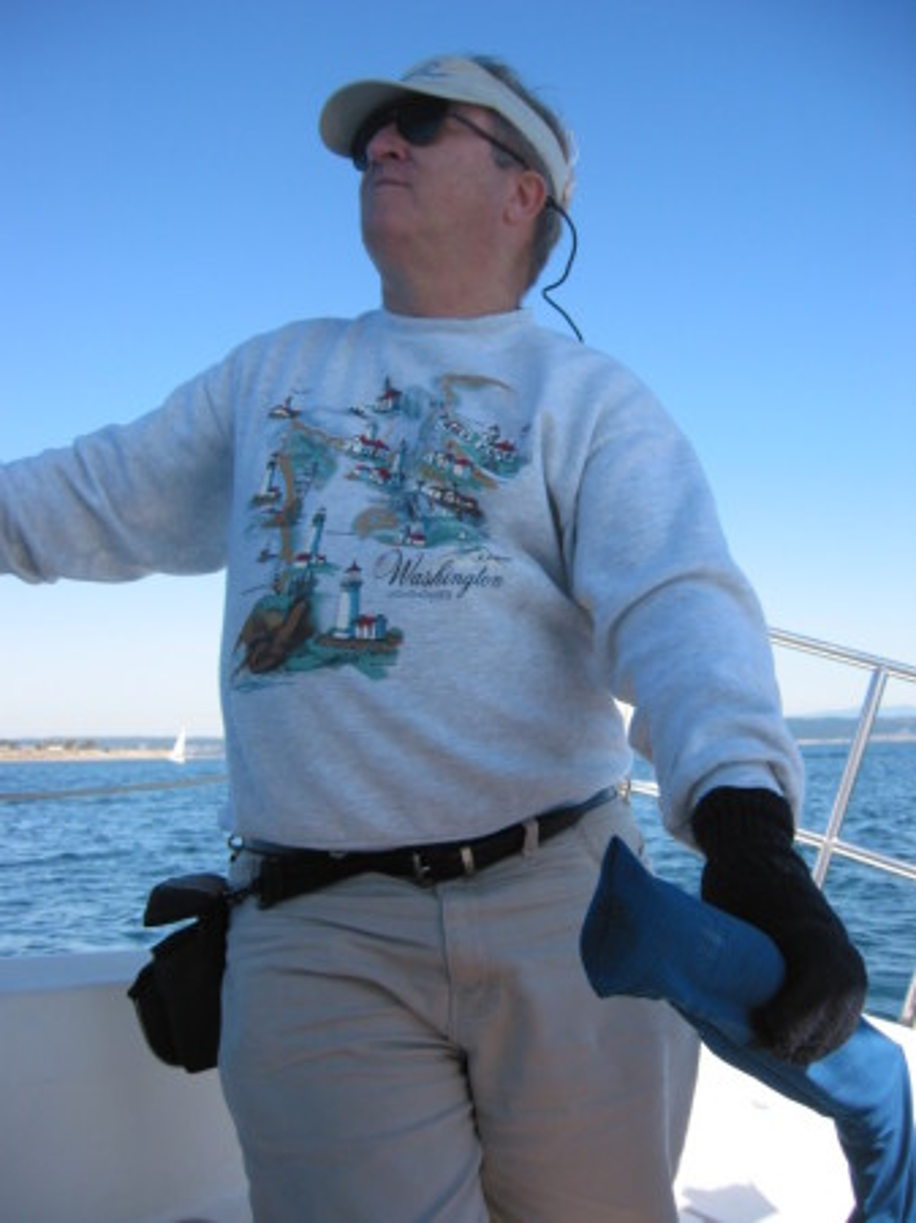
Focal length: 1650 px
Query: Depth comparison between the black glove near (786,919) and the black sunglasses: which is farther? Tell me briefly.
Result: The farther one is the black sunglasses.
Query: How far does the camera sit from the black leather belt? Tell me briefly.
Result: Maybe 1.61 m.
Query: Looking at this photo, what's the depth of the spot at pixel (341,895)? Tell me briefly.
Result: The camera is 1.63 m from the spot at pixel (341,895).
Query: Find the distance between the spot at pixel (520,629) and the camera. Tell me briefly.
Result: Roughly 1.66 m from the viewpoint.
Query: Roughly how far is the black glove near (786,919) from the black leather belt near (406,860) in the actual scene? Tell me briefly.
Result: roughly 0.46 m
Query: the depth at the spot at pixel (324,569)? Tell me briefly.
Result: It's about 1.69 m away.
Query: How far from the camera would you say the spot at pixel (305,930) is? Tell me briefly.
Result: I'd say 1.63 m.
